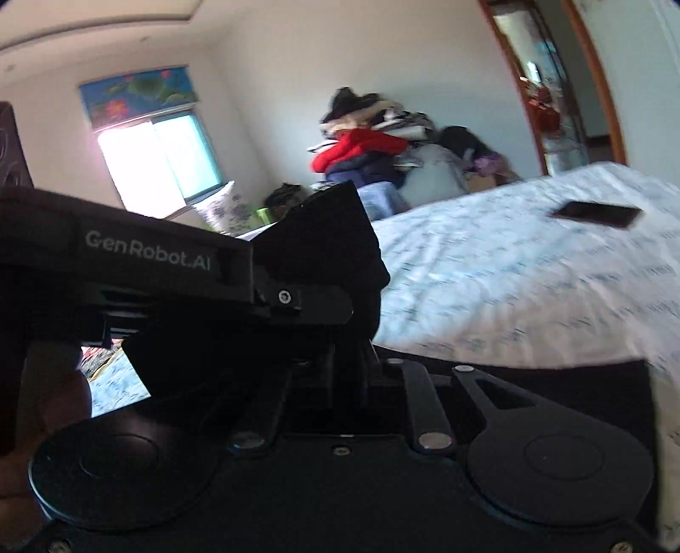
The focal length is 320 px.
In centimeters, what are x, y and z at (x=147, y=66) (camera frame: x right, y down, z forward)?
(-190.2, -207.2, 213.7)

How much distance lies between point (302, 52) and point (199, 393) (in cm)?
319.5

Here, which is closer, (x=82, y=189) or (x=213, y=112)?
(x=82, y=189)

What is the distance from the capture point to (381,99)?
232.7 centimetres

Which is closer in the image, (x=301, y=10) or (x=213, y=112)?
(x=301, y=10)

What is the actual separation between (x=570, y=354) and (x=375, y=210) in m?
1.080

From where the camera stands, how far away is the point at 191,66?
255.5 centimetres

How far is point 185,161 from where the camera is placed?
8.544ft

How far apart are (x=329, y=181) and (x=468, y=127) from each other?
1.205 meters

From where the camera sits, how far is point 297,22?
2.245m

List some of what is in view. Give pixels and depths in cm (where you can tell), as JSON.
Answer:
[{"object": "pants", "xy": [327, 238]}, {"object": "sheet", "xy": [510, 277], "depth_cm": 34.8}]

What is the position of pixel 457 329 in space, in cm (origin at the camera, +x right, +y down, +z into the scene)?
(12.0, 5.3, 31.3)

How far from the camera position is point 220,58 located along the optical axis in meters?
2.770

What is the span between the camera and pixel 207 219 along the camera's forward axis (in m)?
2.606

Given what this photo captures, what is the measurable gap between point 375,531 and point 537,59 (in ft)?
16.208

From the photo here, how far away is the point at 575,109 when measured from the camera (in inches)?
103.79

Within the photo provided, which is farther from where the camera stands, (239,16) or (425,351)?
(239,16)

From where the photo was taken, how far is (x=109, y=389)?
0.533 metres
